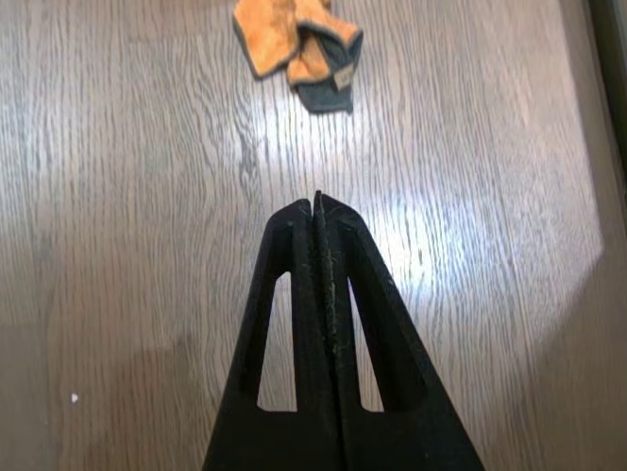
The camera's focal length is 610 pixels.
**Quick one: depth of the point at x=65, y=161?**
Approximately 0.649 meters.

**Tell me how far into the scene the point at x=388, y=102 sits, measured from the camera.**
I'd estimate 0.673 meters.

**What distance separates the point at x=616, y=154 from the camera?**
That's 0.676 meters.

**Could you estimate how far the point at x=0, y=387 is from the camera?**
I'd estimate 0.618 meters.

**Could you estimate how far the point at x=202, y=104 is from the camera?**
Approximately 0.663 meters.

**At what distance from the camera does the point at x=427, y=200 appear?**
About 0.663 meters.

**Camera-to-point at x=621, y=161 range?**
Looks like 0.673 meters.

